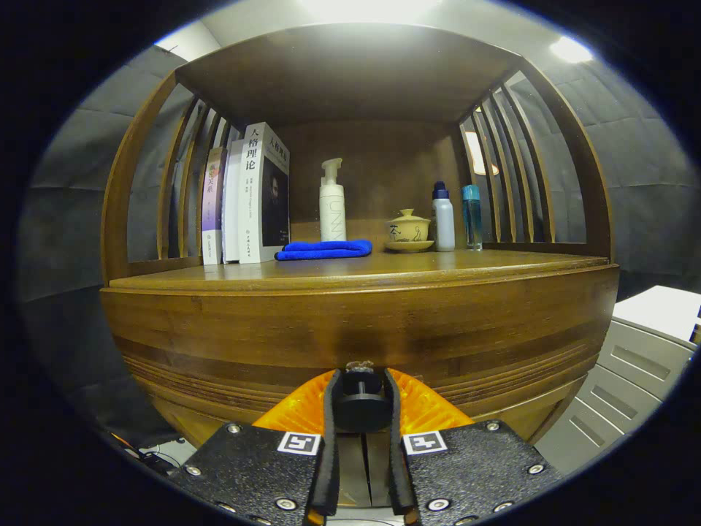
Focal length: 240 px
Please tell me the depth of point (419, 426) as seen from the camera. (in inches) Somewhere near 2.9 in.
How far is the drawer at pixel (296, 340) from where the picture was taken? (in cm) Looks like 14.4 cm.
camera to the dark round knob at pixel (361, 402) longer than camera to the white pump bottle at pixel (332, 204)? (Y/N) N
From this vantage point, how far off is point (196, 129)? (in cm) Looks like 28.0 cm.
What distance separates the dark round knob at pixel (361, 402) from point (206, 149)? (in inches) They're about 18.6 in apart.
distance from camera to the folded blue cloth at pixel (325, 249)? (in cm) Its depth is about 35.2 cm.
